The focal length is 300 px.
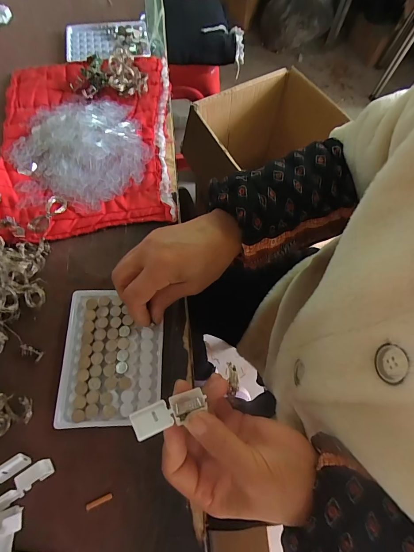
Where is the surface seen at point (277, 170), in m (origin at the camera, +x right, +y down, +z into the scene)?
(0.068, -0.102, 0.289)

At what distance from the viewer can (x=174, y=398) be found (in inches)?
8.93

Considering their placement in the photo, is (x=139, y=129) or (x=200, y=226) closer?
(x=200, y=226)

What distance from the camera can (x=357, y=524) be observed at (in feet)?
0.649

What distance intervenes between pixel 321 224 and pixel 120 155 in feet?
0.876

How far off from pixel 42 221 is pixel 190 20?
822mm

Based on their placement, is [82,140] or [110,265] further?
[82,140]

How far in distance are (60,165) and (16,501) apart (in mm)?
354

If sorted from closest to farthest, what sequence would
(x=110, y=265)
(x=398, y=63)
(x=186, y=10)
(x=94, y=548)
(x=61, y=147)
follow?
(x=94, y=548) → (x=110, y=265) → (x=61, y=147) → (x=186, y=10) → (x=398, y=63)

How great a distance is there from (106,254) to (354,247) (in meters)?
0.259

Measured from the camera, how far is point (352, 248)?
0.226m

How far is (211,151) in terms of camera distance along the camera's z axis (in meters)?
0.815

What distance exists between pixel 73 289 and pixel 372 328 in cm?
28.6

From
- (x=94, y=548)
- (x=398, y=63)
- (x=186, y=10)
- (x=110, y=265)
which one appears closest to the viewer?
(x=94, y=548)

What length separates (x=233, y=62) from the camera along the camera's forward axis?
0.886 m

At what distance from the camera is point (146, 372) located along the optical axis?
289mm

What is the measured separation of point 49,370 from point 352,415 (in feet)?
0.905

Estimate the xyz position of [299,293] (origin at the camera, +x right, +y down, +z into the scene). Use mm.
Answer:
(118, 22, 382)

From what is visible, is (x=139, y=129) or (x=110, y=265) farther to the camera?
(x=139, y=129)

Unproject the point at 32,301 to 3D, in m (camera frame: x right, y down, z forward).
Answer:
(-0.179, 0.026, 0.308)

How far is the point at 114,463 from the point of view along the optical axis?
26.3 centimetres

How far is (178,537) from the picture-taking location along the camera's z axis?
0.254 m

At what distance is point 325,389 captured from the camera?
0.231 m
